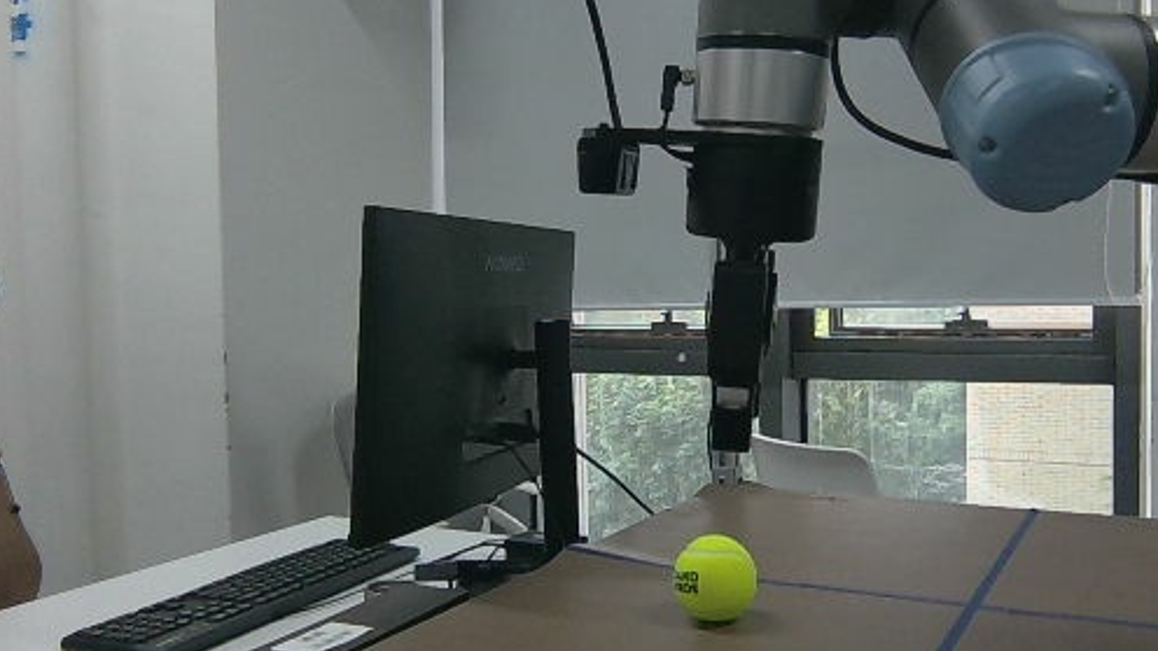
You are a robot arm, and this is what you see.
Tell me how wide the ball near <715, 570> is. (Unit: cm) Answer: 6.6
